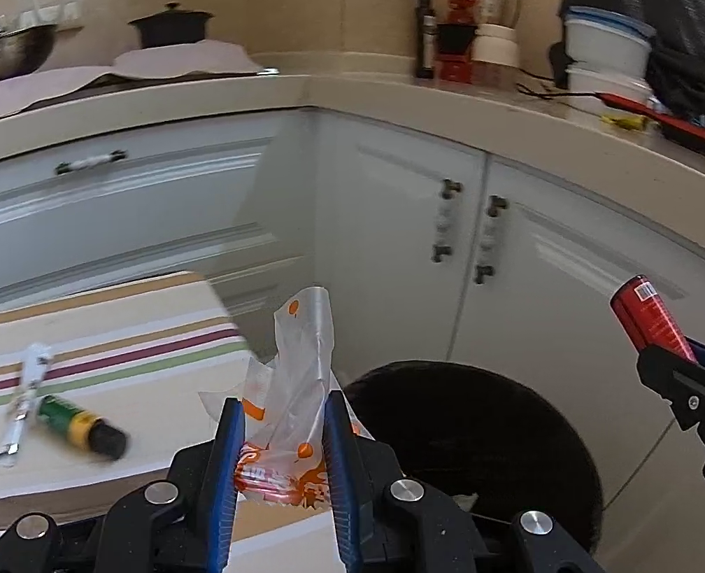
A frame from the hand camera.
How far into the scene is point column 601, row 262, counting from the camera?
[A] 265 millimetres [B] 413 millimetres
B
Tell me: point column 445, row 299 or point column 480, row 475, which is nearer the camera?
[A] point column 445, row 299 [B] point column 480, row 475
B
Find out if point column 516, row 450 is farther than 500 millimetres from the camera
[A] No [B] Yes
A
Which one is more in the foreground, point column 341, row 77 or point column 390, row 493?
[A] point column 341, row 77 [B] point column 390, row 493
B
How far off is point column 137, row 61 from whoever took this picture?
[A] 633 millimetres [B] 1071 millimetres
A
